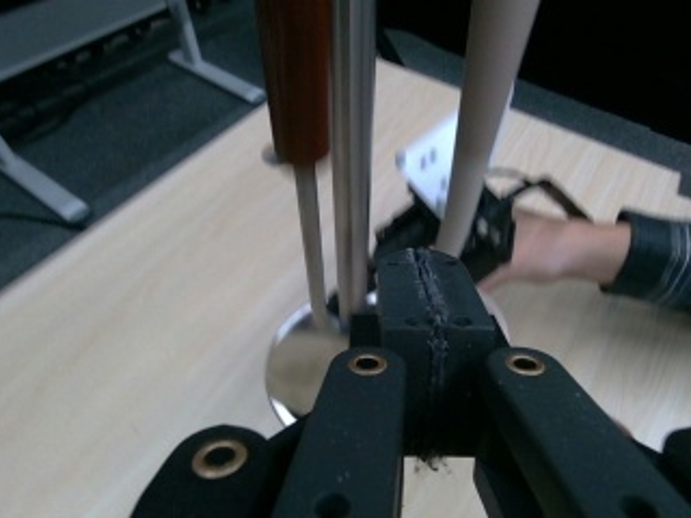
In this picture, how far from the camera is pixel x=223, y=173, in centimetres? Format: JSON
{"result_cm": 56}
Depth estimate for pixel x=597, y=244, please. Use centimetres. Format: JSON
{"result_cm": 34}
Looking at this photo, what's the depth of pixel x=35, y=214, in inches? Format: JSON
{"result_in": 58}
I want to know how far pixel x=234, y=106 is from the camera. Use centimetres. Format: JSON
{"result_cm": 178}
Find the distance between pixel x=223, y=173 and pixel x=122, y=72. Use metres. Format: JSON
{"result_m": 1.69}
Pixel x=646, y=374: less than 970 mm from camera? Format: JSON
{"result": true}
